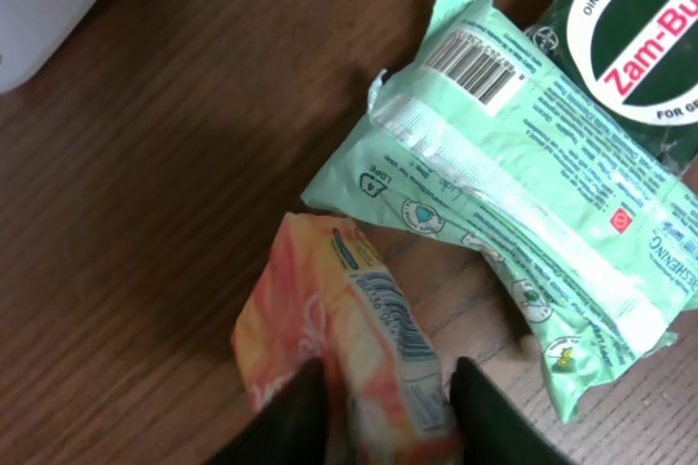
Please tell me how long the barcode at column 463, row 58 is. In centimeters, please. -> About 2.1 cm
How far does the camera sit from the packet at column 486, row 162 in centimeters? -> About 10.8 cm
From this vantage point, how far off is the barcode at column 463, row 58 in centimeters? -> About 11.2 cm
